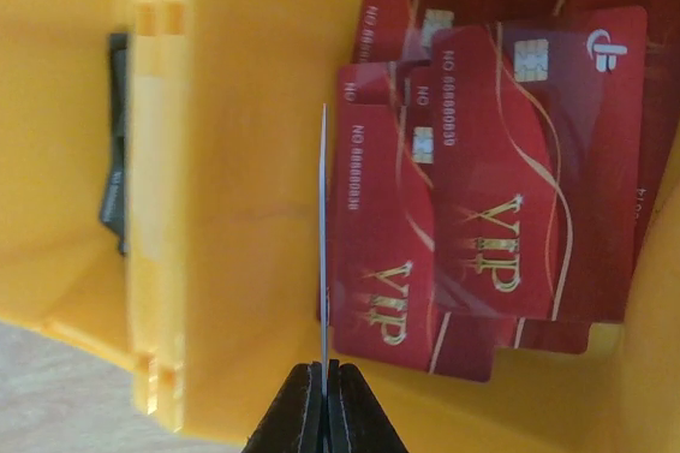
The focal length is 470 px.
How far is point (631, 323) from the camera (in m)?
0.13
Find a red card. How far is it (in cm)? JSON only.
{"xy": [537, 97], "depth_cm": 12.9}
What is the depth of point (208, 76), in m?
0.11
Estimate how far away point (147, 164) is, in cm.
11.2
